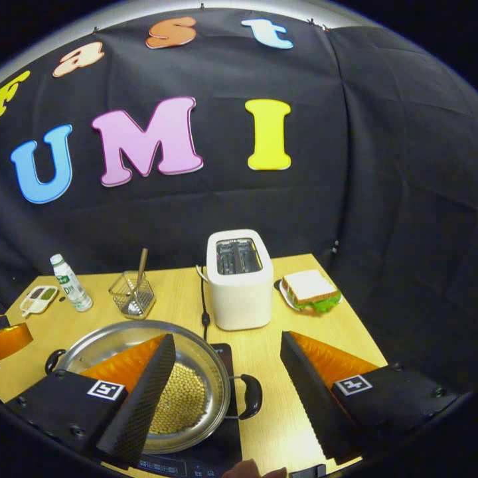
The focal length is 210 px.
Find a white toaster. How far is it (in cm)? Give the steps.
Position in the image: (239, 269)
Edges: (208, 282), (272, 275)
Size in pixels = √((272 − 208)² + (282 − 275)²) = 64 px
True size ≈ 12.0 cm
Distance = focal length × true size / size in pixels = 210 × 12.0 / 64 = 39.4 cm
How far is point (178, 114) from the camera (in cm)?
61.4
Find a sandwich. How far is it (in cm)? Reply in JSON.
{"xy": [307, 287], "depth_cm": 48.9}
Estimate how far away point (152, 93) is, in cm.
55.5
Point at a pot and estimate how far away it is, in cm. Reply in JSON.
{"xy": [119, 336], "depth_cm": 31.0}
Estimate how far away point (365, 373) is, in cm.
6.4
